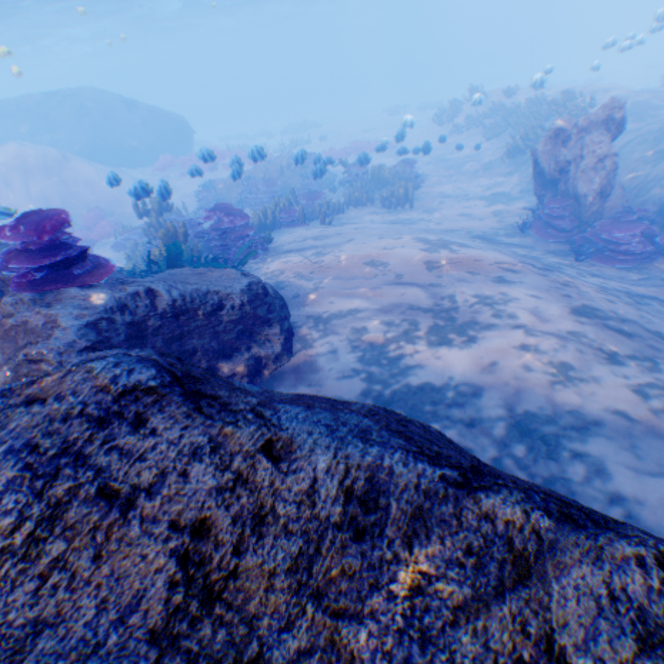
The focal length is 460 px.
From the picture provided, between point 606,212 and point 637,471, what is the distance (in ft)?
31.0

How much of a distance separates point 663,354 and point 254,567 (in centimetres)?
544

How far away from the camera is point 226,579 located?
128 centimetres

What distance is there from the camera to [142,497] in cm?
132

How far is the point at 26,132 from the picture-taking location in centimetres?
2694

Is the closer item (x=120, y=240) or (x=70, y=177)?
(x=120, y=240)

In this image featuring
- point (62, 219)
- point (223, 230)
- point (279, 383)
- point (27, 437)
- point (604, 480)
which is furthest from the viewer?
point (223, 230)

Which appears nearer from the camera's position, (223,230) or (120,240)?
(223,230)

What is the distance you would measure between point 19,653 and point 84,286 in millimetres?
3769

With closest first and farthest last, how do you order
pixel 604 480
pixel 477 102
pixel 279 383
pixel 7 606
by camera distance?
pixel 7 606 → pixel 604 480 → pixel 279 383 → pixel 477 102

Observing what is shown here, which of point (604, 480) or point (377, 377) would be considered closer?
point (604, 480)

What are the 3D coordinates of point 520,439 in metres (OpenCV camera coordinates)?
(1.54, 0.86, 4.11)

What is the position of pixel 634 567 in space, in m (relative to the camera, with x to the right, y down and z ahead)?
(0.70, 0.54, 1.22)

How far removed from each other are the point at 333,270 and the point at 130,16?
154 feet

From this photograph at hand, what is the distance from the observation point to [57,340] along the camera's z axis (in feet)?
11.1

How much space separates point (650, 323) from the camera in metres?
6.28

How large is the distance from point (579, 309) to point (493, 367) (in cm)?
192

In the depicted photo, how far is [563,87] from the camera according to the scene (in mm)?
21872

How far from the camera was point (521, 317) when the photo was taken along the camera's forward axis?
5670 mm

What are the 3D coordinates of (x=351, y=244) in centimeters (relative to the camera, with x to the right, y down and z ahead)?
(35, -171, 873)

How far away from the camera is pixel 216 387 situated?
1.87m

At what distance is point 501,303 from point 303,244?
486cm

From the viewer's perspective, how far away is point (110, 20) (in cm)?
3893
